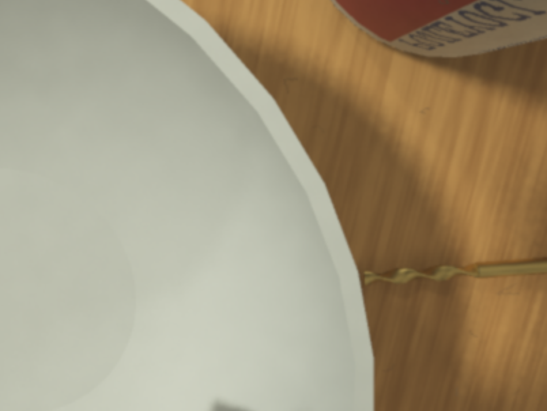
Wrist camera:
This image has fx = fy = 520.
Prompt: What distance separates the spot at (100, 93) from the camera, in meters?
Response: 0.113

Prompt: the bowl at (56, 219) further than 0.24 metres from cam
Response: no

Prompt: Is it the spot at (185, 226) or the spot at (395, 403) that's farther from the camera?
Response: spot at (395, 403)

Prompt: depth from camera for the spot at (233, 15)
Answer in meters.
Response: 0.126

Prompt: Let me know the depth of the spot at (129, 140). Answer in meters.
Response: 0.120

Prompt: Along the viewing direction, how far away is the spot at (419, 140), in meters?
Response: 0.134

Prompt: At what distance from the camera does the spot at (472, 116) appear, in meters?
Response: 0.133

